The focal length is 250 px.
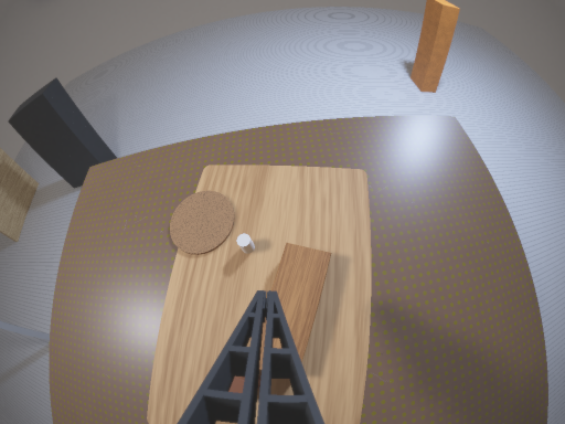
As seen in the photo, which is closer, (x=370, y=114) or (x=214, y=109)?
(x=370, y=114)

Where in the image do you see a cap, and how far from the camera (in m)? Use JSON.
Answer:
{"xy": [245, 243], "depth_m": 0.268}

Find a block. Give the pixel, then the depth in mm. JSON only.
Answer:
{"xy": [299, 292], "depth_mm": 233}

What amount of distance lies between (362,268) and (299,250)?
7.7 centimetres

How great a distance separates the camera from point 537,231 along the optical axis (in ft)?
3.424

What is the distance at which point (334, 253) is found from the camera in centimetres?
27.7

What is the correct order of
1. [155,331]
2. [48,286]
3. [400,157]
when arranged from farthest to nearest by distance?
[48,286], [400,157], [155,331]

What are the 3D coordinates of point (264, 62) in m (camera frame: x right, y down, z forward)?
(-0.183, -1.502, 2.180)

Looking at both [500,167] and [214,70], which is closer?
[500,167]

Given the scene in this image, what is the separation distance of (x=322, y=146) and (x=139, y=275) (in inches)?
12.51

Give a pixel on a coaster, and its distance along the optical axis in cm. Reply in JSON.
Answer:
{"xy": [202, 222], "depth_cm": 31.0}

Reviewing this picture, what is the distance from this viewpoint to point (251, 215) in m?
0.312

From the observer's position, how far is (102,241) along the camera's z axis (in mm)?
319

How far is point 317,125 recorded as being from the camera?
0.381 metres

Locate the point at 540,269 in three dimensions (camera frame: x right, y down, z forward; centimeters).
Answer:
(162.8, 36.6, 92.7)

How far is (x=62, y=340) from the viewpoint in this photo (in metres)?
0.240

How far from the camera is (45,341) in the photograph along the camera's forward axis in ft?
3.323

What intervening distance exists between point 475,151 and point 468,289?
9.60 inches

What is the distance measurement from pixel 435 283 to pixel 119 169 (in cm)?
52.9

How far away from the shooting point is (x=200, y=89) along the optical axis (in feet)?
6.734
